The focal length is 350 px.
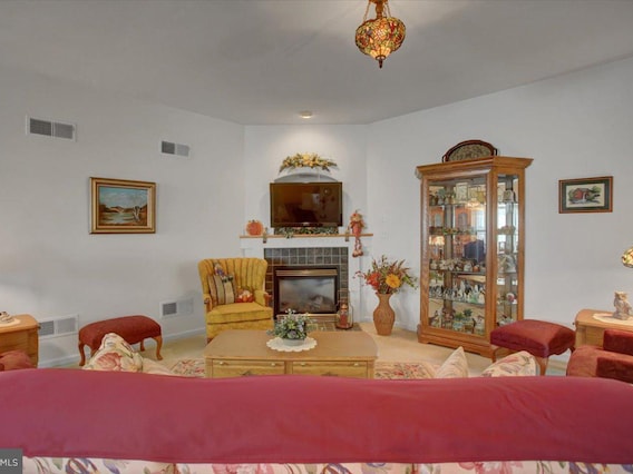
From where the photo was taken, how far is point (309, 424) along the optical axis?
32.5 inches

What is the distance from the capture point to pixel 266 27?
260 centimetres

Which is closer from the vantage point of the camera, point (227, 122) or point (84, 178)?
point (84, 178)

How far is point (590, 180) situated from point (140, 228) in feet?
16.2

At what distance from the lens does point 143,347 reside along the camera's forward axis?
3951 millimetres

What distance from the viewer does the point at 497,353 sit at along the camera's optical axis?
392 centimetres

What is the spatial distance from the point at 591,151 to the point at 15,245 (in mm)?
5794

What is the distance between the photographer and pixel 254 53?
3.00 meters

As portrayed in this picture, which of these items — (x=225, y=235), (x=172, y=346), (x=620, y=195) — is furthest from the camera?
(x=225, y=235)

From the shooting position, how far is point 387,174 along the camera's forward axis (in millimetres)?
5100

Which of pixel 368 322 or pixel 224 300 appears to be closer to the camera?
pixel 224 300

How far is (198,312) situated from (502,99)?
15.2ft

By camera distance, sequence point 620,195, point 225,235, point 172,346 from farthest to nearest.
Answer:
1. point 225,235
2. point 172,346
3. point 620,195

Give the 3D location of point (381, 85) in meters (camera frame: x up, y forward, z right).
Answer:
(1.64, 3.74, 0.70)

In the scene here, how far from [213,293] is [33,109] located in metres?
2.68

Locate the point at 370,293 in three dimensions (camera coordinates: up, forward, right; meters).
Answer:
(-0.86, 5.29, 0.81)

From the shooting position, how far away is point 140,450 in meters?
0.78

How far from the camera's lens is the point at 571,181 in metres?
3.66

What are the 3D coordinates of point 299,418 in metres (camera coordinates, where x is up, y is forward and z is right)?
(-0.44, 0.83, -0.04)

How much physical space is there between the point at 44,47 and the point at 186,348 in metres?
3.31

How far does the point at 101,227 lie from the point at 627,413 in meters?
4.41

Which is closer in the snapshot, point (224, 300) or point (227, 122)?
point (224, 300)

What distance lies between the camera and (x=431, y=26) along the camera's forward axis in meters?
2.66
